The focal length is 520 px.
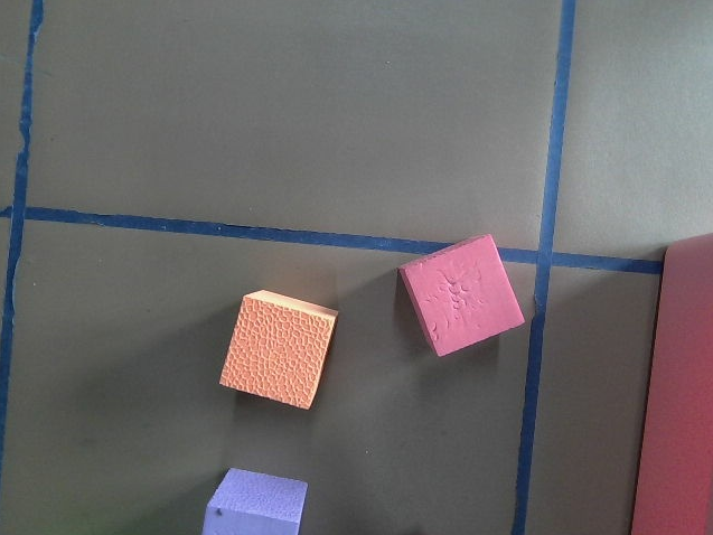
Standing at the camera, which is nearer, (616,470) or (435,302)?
(435,302)

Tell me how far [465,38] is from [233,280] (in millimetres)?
251

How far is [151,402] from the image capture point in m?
0.391

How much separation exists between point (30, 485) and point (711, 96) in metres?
0.593

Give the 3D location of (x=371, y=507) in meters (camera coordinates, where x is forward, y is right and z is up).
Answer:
(0.390, 0.011, -0.181)

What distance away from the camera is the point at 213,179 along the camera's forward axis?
1.277 feet

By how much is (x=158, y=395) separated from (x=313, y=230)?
172 millimetres

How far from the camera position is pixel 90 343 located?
391mm

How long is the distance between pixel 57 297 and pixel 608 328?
1.366 ft

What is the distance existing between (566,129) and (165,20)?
1.027 feet

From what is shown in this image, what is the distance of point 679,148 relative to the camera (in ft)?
1.262

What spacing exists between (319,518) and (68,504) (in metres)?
0.192

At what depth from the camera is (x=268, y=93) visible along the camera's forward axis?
388 millimetres

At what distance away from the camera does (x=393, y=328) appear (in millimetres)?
389

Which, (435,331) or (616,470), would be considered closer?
(435,331)

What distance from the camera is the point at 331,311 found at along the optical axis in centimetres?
37.3

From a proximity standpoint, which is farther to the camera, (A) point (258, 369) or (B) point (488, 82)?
(B) point (488, 82)

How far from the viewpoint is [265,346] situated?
33.0 centimetres

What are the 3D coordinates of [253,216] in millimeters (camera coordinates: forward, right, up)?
(389, -78, 38)

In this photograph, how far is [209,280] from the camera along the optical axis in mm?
390

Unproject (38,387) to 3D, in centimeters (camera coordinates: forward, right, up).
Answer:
(39.2, -24.2, -9.2)
